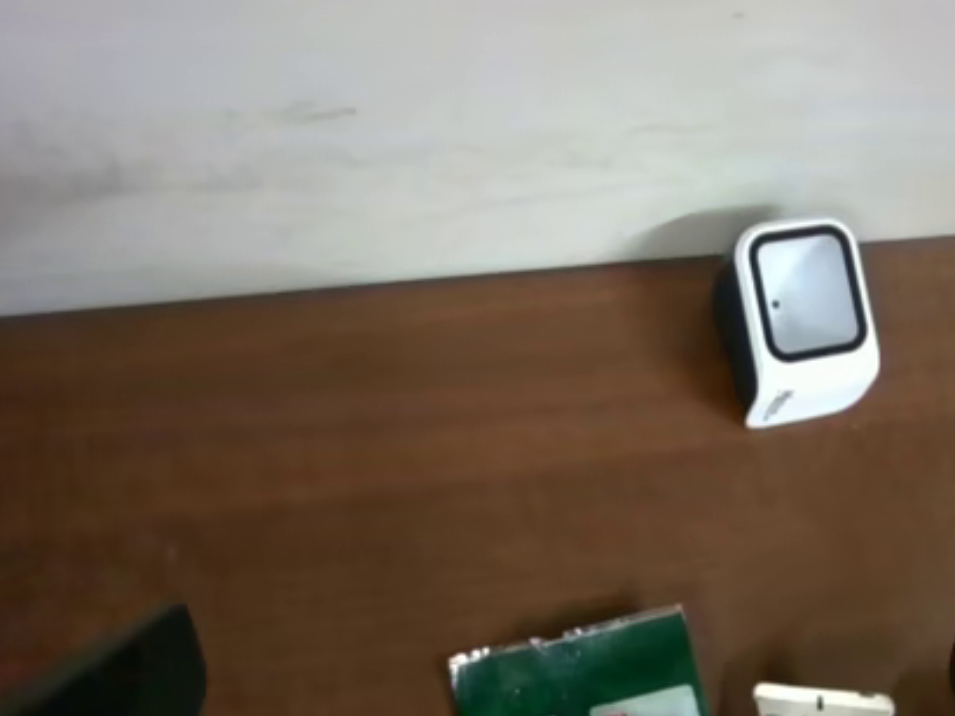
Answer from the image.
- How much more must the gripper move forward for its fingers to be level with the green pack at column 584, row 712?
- 234mm
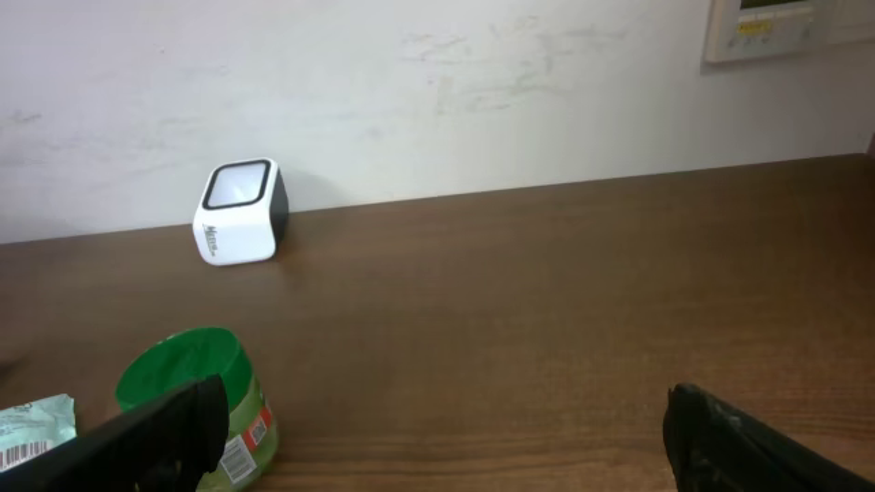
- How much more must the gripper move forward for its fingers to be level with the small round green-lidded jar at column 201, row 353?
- 135mm
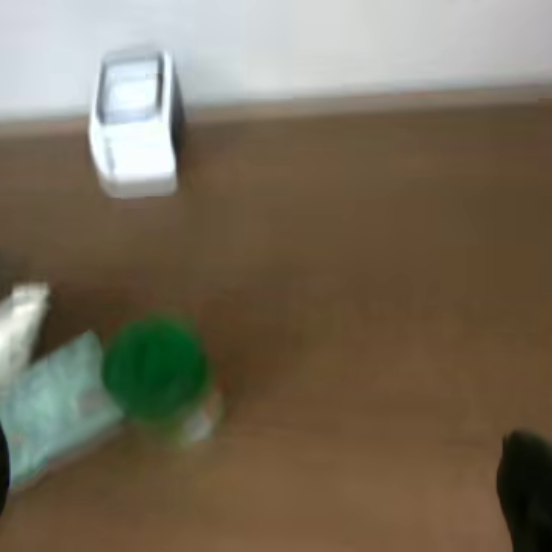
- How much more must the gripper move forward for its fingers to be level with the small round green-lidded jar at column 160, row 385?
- 178mm
